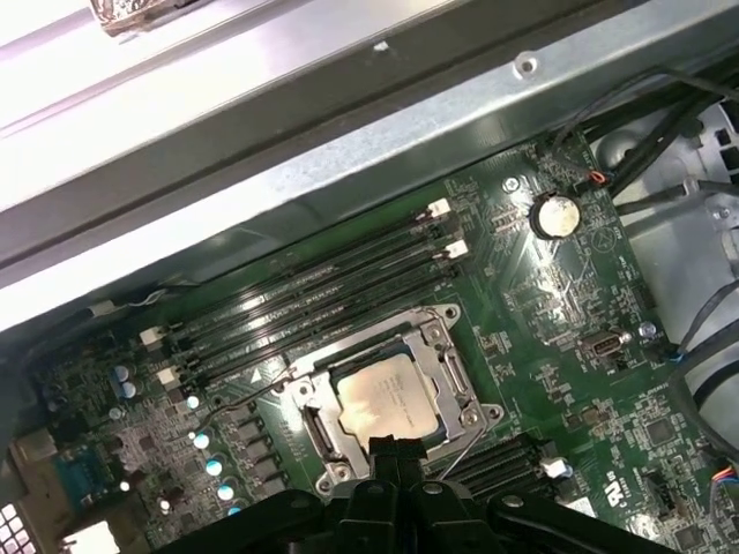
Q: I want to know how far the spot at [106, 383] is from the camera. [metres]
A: 0.236 metres
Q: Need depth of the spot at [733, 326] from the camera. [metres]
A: 0.180 metres
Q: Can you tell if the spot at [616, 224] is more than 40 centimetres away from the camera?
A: no
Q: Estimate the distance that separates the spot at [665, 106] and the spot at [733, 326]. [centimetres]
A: 12.8 centimetres
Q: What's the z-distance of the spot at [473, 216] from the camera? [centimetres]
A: 23.1 centimetres
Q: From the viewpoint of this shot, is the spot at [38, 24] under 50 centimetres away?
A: yes
